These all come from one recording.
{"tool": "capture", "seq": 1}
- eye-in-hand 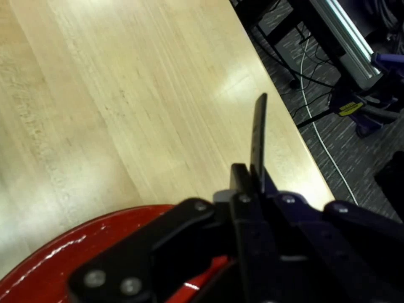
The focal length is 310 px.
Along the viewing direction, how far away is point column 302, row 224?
10.4 cm
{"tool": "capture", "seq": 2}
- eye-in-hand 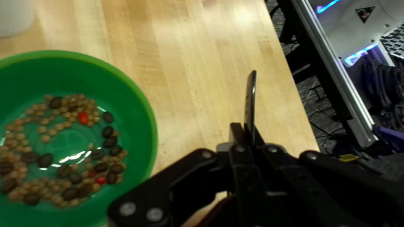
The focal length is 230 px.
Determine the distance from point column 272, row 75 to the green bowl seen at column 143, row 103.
22.1 cm
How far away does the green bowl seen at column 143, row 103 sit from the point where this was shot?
18.0 cm
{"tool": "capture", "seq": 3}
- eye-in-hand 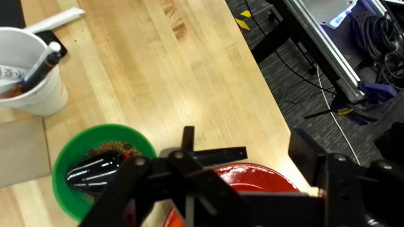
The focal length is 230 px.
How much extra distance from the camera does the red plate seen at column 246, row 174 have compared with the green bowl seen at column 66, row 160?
6.9 cm
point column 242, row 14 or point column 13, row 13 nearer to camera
point column 13, row 13
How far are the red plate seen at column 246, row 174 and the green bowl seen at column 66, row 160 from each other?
25.2 cm
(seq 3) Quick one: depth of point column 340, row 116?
172.7 cm
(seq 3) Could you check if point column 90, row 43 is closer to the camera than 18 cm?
no
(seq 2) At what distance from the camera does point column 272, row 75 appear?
33.7 cm
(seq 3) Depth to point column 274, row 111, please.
42.7 cm
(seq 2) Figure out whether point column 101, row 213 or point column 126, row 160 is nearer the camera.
point column 101, row 213
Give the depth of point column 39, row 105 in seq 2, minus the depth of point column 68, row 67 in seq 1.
-5.8 cm
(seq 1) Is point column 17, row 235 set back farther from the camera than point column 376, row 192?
no
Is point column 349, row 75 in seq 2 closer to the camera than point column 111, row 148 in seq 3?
no
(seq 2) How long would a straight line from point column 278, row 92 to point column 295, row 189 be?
26.1 cm
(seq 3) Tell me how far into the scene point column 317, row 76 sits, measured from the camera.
175.7 cm
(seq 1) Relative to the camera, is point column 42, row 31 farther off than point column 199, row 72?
no
